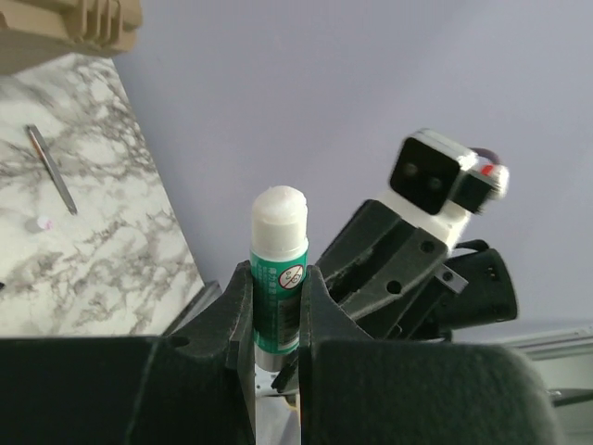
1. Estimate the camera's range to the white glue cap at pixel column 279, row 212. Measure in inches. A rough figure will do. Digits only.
4
